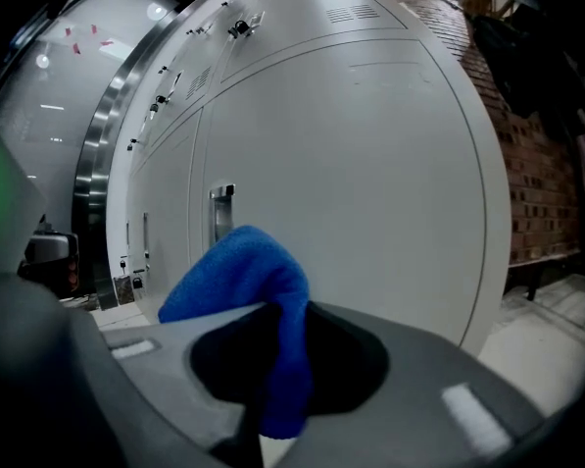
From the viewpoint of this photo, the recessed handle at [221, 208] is 14.7 centimeters away.
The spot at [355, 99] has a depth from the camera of 8.8 centimeters.
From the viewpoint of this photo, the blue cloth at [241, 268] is 9.7 centimeters away.
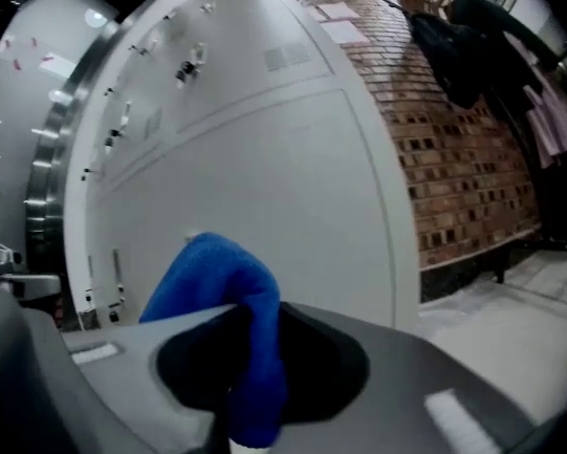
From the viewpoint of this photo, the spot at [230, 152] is 18.8 centimeters away.
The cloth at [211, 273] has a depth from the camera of 9.2 centimeters.
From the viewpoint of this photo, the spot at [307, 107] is 16.8 centimeters away.
